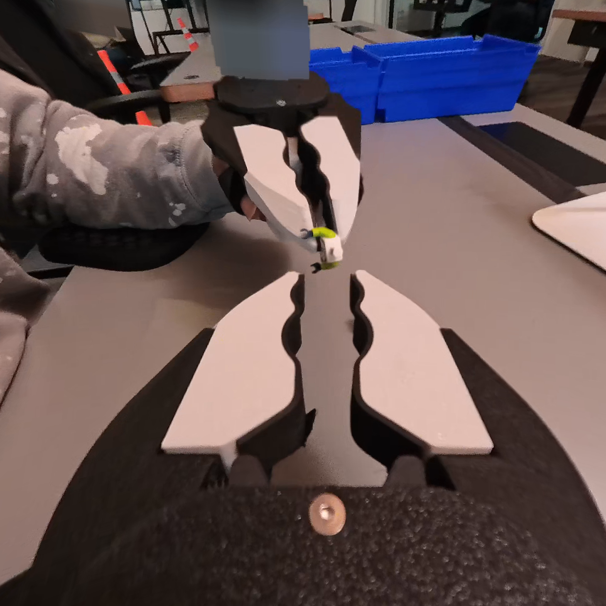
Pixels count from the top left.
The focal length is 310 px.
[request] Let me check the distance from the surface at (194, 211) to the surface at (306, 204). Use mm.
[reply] Approximately 214mm.
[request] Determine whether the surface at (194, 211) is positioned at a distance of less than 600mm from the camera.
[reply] Yes.
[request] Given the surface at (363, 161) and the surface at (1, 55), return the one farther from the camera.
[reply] The surface at (1, 55).
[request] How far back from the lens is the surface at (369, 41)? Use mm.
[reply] Approximately 1005mm.
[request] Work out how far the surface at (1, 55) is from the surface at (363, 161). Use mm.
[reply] Approximately 869mm.
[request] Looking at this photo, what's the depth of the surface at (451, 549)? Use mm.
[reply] Approximately 45mm.
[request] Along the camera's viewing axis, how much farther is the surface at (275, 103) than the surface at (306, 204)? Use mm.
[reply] Approximately 38mm.
